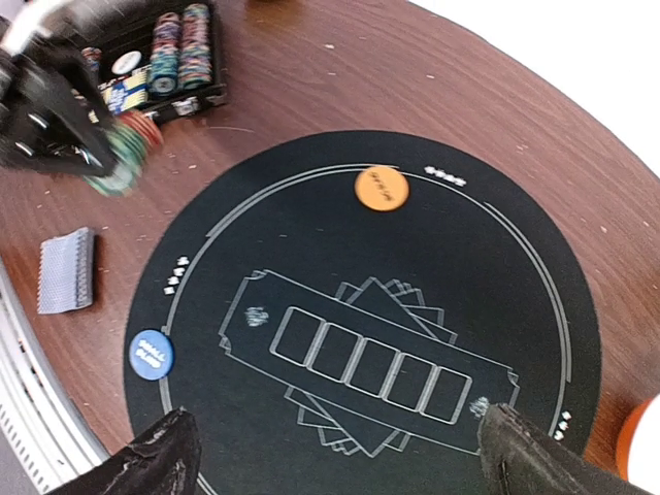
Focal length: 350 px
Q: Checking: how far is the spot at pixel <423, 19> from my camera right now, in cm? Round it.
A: 43 centimetres
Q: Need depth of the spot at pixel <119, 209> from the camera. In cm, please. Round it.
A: 35 centimetres
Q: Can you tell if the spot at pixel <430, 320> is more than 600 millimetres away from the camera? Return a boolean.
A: false
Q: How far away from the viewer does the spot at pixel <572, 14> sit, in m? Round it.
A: 0.30 metres
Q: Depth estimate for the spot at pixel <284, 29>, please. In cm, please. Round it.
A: 43 centimetres
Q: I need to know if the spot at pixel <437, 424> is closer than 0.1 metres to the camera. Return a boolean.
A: false
